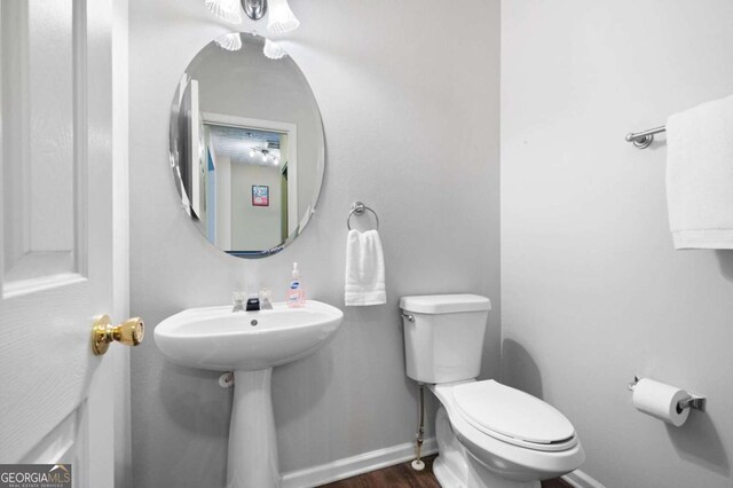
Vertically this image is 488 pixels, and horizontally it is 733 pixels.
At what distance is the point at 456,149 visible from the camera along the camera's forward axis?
5.80ft

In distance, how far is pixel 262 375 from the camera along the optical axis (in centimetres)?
120

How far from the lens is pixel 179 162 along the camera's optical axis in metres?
1.27

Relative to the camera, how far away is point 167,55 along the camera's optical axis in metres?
1.26

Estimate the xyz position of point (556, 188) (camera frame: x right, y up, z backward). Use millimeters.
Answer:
(915, 268, -1542)

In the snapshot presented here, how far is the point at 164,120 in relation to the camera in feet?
4.11

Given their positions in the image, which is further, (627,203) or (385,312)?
(385,312)

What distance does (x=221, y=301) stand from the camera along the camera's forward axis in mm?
1323

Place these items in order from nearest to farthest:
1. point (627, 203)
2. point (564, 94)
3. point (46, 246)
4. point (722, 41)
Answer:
1. point (46, 246)
2. point (722, 41)
3. point (627, 203)
4. point (564, 94)

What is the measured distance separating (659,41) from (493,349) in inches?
60.3

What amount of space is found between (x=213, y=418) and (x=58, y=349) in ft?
3.59

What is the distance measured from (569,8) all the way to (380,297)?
1592mm

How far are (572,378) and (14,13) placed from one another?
1.90m

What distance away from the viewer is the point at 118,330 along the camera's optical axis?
0.50 metres

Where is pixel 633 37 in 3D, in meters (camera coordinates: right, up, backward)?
(1.03, 0.79, -1.23)

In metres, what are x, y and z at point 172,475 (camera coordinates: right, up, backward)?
(-0.75, -0.89, -1.23)

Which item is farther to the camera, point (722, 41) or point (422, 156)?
point (422, 156)

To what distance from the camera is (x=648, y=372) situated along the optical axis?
3.86 ft

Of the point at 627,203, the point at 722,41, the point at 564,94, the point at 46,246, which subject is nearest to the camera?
the point at 46,246

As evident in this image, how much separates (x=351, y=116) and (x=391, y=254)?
703mm

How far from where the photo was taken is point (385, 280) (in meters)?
1.57

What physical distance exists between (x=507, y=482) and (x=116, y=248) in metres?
1.58

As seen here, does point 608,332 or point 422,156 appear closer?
point 608,332
